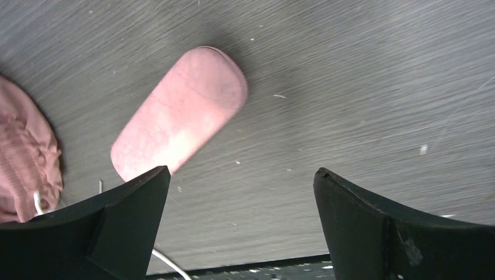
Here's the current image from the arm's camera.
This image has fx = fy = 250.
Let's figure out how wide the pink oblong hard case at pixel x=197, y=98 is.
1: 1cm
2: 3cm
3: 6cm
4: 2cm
3
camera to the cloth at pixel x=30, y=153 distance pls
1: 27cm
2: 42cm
1
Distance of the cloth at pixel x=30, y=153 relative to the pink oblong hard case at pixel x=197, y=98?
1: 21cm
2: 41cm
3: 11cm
1
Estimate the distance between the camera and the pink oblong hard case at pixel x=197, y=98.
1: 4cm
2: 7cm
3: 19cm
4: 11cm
3
